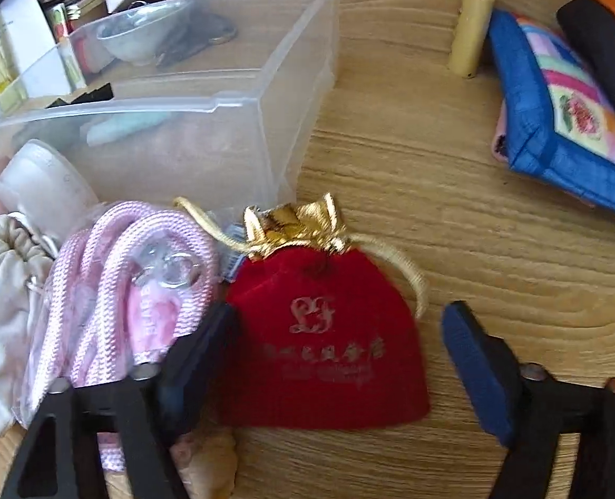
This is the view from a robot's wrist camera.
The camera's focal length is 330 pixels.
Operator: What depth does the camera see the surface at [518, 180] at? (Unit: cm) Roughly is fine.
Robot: Somewhere near 16 cm.
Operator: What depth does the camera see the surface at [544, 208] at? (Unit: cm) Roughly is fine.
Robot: Somewhere near 15 cm.
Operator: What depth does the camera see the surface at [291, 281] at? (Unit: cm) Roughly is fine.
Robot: Somewhere near 11 cm.
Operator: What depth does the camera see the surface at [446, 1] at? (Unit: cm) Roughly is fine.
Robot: Somewhere near 21 cm.
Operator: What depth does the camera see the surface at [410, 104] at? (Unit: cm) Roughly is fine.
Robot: Somewhere near 20 cm.
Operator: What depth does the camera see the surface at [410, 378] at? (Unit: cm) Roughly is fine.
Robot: Somewhere near 10 cm.
